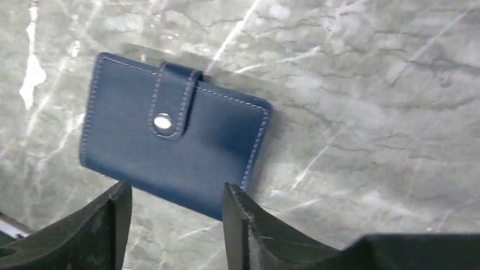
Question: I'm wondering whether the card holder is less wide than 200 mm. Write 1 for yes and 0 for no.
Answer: 1

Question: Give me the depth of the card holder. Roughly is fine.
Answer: 190 mm

